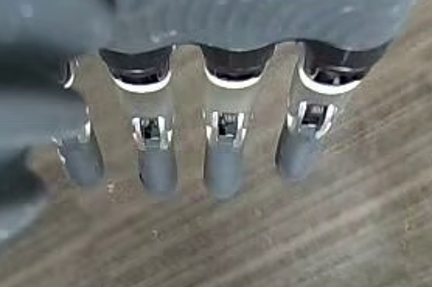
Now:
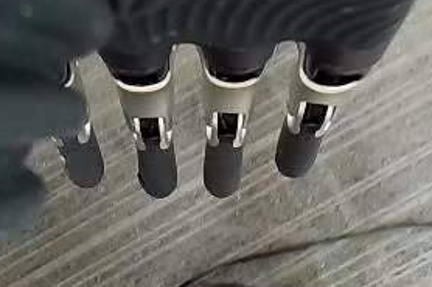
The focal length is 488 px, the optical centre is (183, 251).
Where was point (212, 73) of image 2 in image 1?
on the gripper
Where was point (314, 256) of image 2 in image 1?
out of view
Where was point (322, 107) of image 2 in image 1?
on the gripper
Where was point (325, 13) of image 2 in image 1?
on the gripper
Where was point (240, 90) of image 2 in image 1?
on the gripper
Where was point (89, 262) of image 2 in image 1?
out of view
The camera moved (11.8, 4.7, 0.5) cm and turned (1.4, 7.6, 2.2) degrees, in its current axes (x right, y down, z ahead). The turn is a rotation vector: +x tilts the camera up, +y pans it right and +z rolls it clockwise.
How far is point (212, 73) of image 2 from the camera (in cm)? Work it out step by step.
Match in image 1: it moves with the camera, so can't triangulate
Estimated depth ≈ 13.9 cm
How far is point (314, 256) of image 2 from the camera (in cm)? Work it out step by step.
Match in image 1: out of view, so can't triangulate
Estimated depth ≈ 61.0 cm
